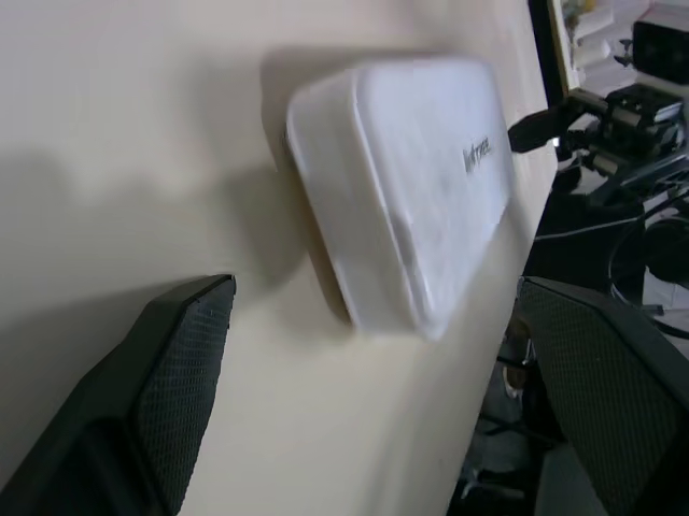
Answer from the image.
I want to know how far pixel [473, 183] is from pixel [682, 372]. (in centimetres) About 12.4 centimetres.
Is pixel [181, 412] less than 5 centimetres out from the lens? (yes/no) No.
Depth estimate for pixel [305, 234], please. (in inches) About 5.4 inches.
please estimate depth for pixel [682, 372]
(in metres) About 0.063 metres.
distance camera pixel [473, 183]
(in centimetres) About 17.7 centimetres.
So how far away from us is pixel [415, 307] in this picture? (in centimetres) About 12.5 centimetres.
